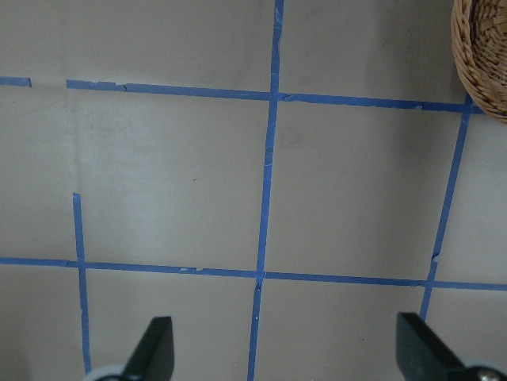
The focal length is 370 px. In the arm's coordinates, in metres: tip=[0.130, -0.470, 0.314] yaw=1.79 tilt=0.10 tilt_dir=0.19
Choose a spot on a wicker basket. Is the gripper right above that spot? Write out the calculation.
Wicker basket: at (479, 20)
Spot straight below the gripper: (265, 184)
Offset right in the image ~ 0.239 m
Offset up in the image ~ 0.185 m
Image right, in the arm's axes = (cos(yaw), sin(yaw)) = (cos(1.79), sin(1.79)) = (-0.217, 0.976)
Image up, in the arm's axes = (-sin(yaw), cos(yaw)) = (-0.976, -0.217)
Move = offset right * image right + offset up * image up = 0.239 * (-0.217, 0.976) + 0.185 * (-0.976, -0.217) = (-0.232, 0.193) m
New position = tip + move = (0.130, -0.470) + (-0.232, 0.193) = (-0.102, -0.277) m
Length of the move = sqrt((-0.232)**2 + 0.193**2) = 0.302 m
Lined up (within 0.02 m)? 0.302 >= 0.02, so no
